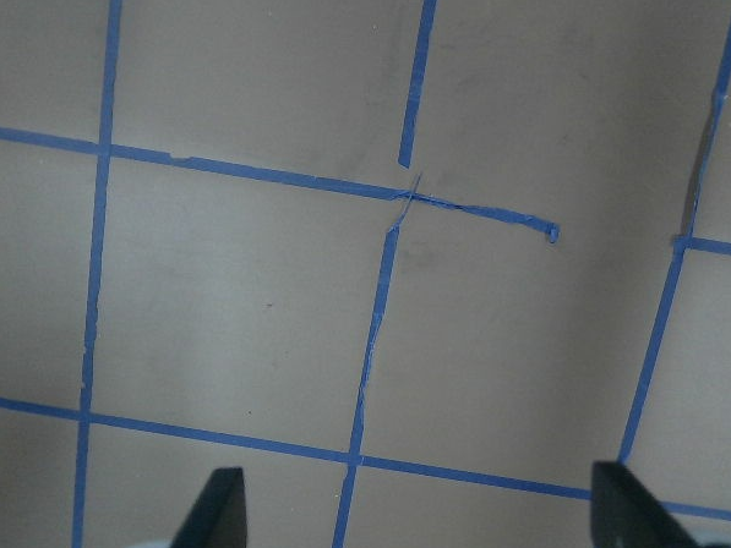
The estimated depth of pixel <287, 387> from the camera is 50 cm.
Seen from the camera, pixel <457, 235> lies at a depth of 47 cm.
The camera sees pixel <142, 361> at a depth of 50 cm.
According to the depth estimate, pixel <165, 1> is 44 cm from the camera.
